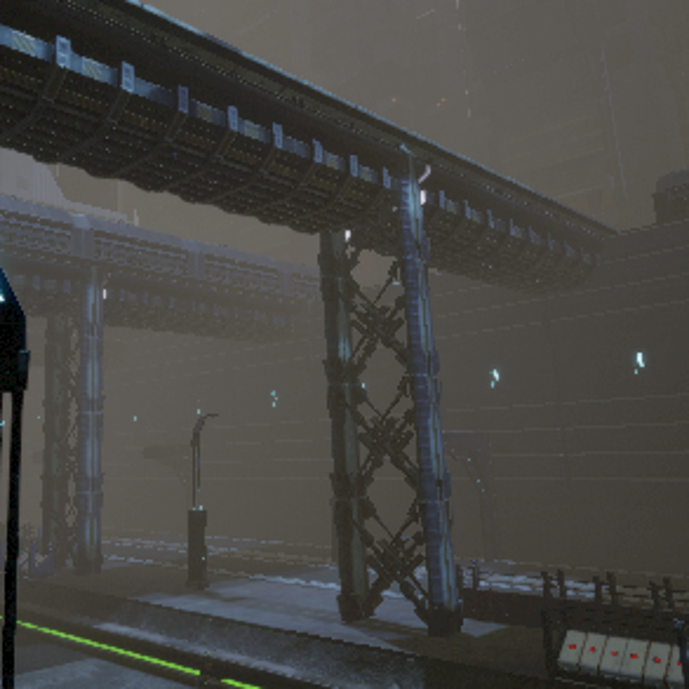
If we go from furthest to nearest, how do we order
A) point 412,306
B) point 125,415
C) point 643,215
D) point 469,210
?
point 125,415 → point 643,215 → point 469,210 → point 412,306

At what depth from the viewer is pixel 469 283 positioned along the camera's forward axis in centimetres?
3350

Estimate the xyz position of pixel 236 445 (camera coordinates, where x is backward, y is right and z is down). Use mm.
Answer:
(-41331, -6151, 5437)

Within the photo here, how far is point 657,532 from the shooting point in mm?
28839

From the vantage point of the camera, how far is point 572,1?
45137 mm

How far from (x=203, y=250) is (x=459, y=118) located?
25.6 metres

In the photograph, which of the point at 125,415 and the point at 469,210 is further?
the point at 125,415

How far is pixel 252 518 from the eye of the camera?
133 ft

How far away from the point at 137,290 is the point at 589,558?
20167mm

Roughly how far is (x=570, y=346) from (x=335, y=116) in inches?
653

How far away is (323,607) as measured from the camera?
22.0 m

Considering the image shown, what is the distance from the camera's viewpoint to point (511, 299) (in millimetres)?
32380

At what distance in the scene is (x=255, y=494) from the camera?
133ft

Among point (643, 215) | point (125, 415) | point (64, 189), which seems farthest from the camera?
point (64, 189)

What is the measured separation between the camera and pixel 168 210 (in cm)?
6686

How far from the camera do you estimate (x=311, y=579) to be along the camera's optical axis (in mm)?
26975

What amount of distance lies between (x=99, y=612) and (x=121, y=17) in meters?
18.3

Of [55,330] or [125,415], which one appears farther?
[125,415]

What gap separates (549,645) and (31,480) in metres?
47.7

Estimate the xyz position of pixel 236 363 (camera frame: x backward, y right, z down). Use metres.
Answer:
(-41.84, -6.25, 0.97)

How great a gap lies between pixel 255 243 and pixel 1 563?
3884 centimetres

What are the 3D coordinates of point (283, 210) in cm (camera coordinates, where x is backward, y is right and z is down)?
(-1850, -160, -336)
